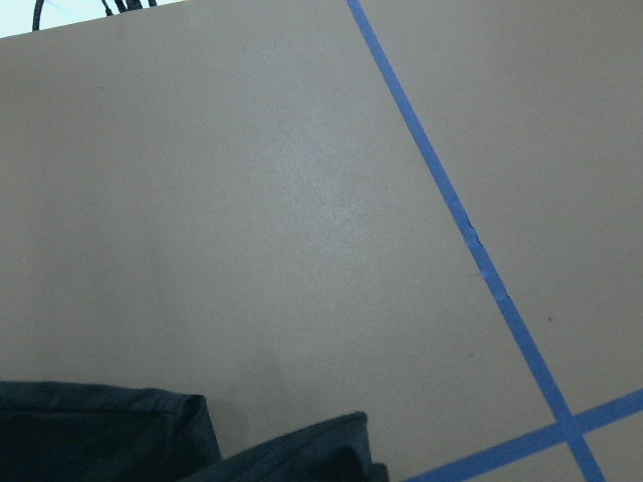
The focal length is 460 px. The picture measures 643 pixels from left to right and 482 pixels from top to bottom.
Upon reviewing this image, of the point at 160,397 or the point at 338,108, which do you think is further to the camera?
the point at 338,108

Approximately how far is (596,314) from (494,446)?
0.337ft

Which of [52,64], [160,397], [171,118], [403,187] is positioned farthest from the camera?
[52,64]

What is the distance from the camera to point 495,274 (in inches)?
11.39

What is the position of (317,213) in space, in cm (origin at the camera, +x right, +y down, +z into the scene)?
(-0.3, -1.7, 30.7)

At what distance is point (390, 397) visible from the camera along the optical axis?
0.840ft

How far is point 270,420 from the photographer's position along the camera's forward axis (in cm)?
25.0

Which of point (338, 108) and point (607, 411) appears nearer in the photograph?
point (607, 411)

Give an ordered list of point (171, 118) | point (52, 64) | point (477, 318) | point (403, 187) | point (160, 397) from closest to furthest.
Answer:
point (160, 397)
point (477, 318)
point (403, 187)
point (171, 118)
point (52, 64)

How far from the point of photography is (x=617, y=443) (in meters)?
0.247

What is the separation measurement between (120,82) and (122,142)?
0.190 ft

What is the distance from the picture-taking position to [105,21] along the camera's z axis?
1.263 ft

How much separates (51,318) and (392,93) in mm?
277

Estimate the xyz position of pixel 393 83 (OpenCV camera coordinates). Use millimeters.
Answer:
(54, -120, 358)

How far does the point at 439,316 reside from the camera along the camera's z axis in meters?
0.277

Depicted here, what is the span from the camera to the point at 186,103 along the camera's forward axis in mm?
347

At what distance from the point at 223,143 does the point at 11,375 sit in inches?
7.56

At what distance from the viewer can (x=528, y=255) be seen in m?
0.296

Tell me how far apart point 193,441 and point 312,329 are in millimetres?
86

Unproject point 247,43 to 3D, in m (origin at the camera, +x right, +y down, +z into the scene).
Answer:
(-0.061, -0.159, 0.376)

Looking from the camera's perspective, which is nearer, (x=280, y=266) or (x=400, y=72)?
(x=280, y=266)

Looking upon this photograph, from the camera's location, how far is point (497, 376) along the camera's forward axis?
26.2cm

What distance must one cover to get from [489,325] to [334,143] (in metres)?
0.161
